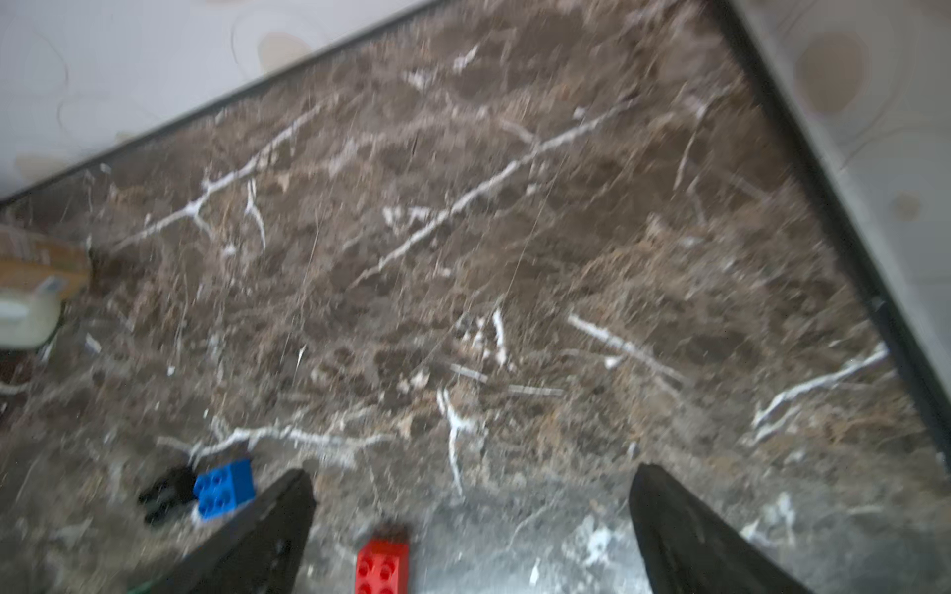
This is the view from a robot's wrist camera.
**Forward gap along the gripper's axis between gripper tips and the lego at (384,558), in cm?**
About 7 cm

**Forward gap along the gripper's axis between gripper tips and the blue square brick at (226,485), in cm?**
About 11 cm

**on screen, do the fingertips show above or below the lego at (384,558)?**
Above

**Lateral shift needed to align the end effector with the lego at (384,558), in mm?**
64 mm left

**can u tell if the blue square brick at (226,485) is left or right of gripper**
Left

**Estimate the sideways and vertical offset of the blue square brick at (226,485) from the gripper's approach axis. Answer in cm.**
20 cm left and 15 cm down

